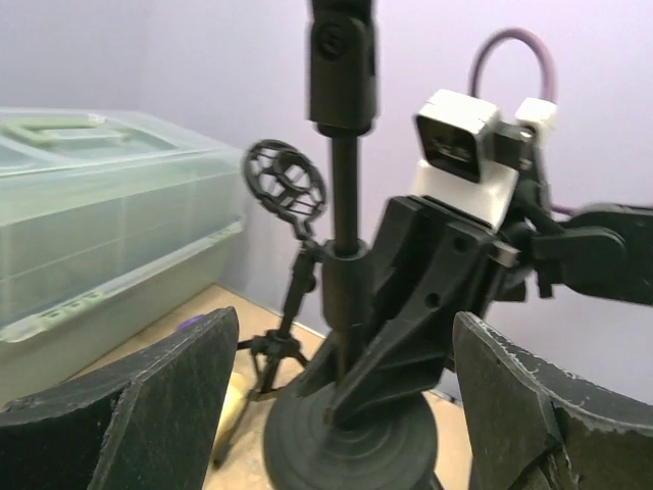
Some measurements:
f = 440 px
(1) Depth-wise, point (401, 300) or point (153, 81): which comes first?
Solution: Point (401, 300)
(2) Check: point (32, 68) nearer than 100 cm to camera?
Solution: Yep
(3) Quick one: point (141, 152) or point (459, 201), which is farther out from the camera?
Solution: Point (141, 152)
(4) What's the range from the camera to point (4, 75)?
Solution: ~58.4 cm
(5) Roughly how far is point (141, 152) from point (459, 201) in the actual scene?
Solution: ~38.2 cm
(6) Need depth of point (425, 131) from the camera.
Solution: ~24.0 cm
